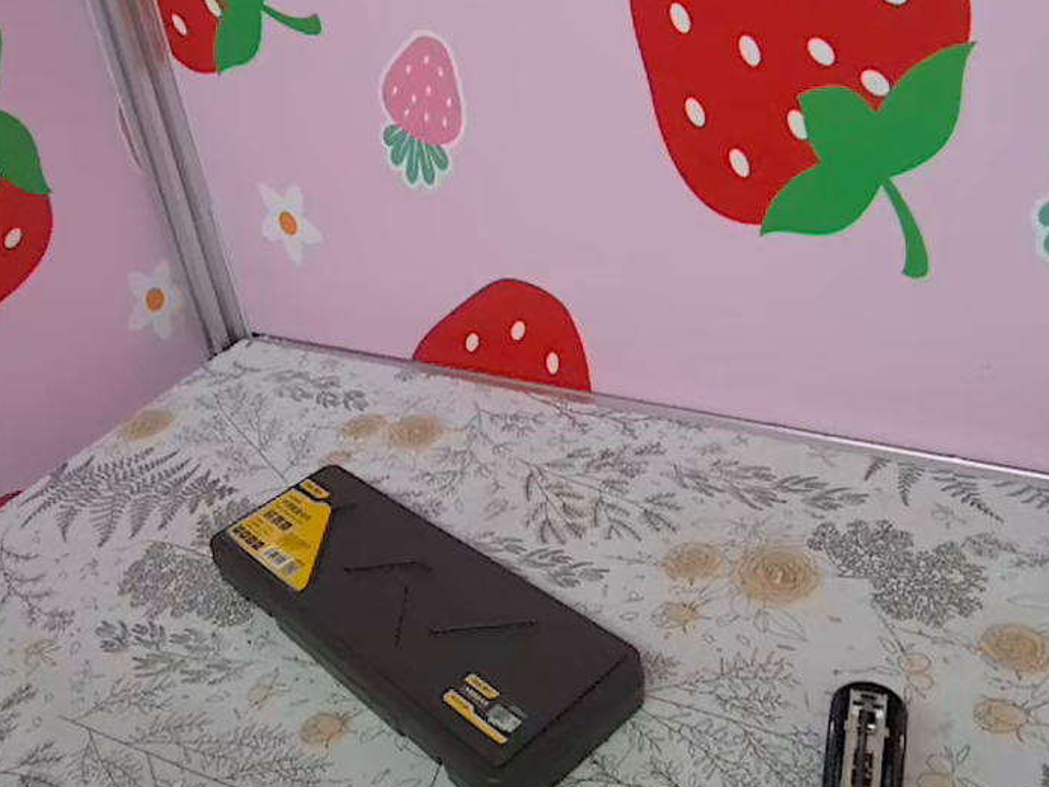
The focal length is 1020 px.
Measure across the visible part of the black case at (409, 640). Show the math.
Physical span: about 9.0 cm
Edges: (359, 697), (484, 556)
Span in pixels = sqrt((484 - 359)^2 + (697 - 556)^2) = 188 px
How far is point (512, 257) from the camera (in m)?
0.692
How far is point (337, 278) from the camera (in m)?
0.800
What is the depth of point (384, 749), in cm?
45.0
